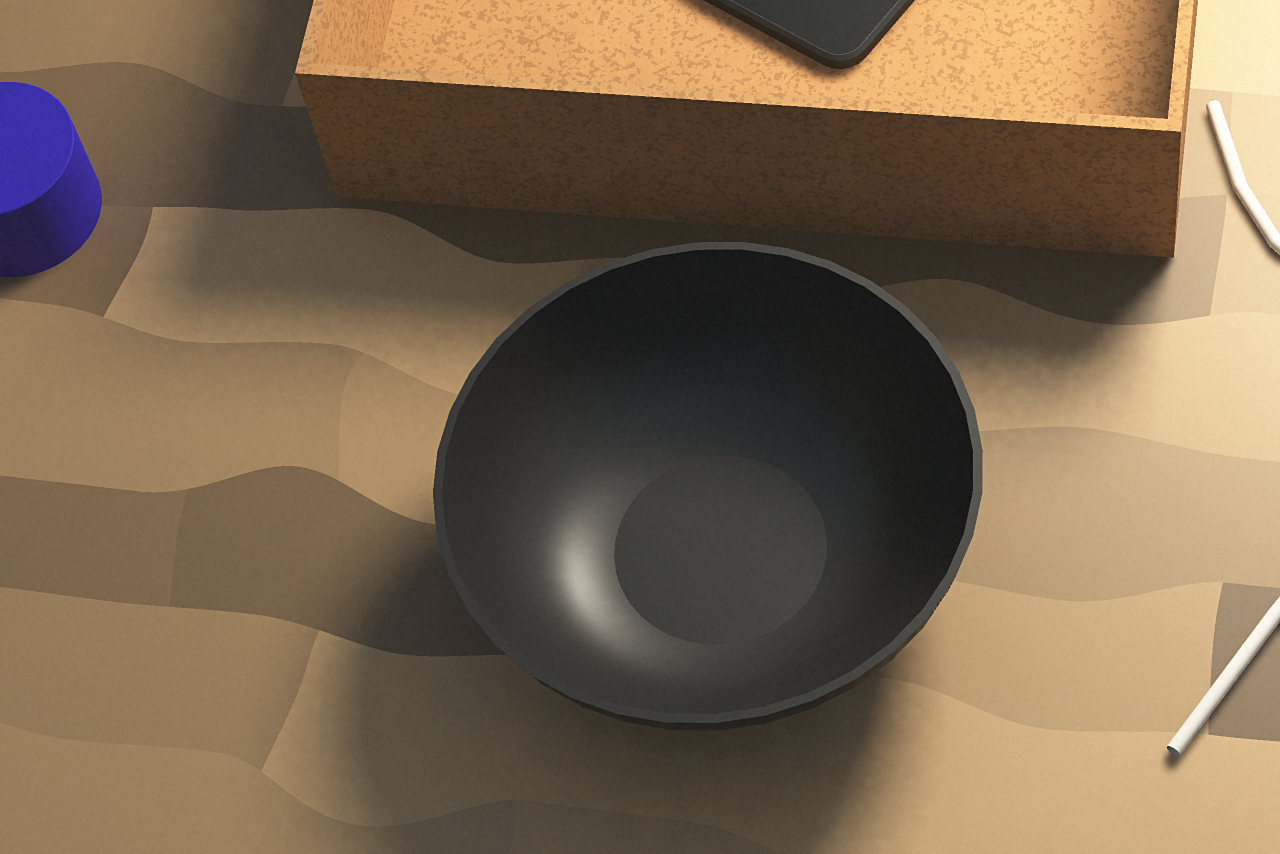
the spot at 658,9 z-depth: 119.3 centimeters
depth of the bowl seen at 708,485: 108.8 centimeters
spatial distance the spot at 658,9 to the bowl seen at 708,485: 20.4 centimeters
3D distance between the spot at 335,507 and the spot at 674,595: 12.4 centimeters
the spot at 902,588 depth: 104.3 centimeters
the spot at 940,533 to the spot at 837,51 straight line: 21.2 centimeters
camera depth of the spot at 837,51: 116.5 centimeters
